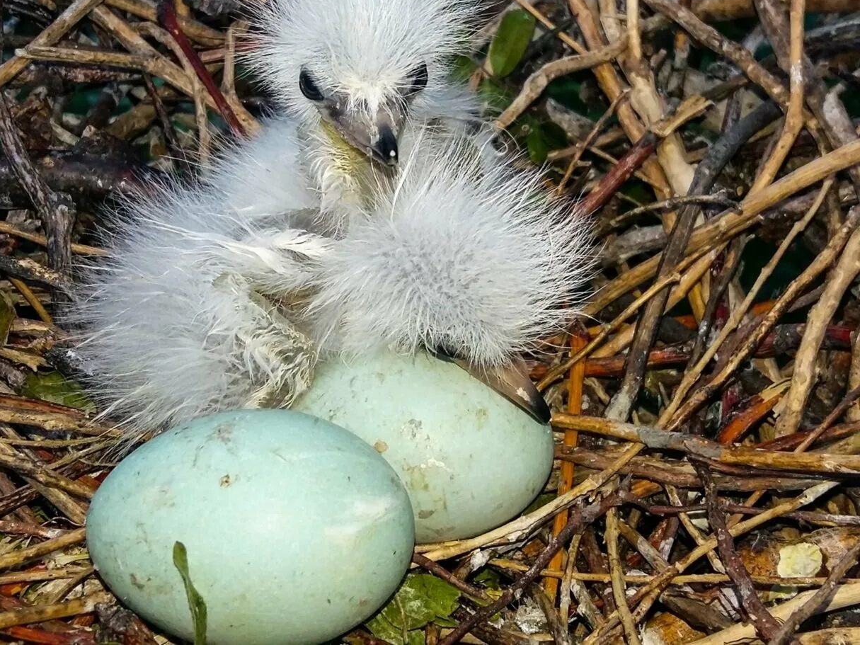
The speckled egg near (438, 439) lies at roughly 26.6 cm from the camera.
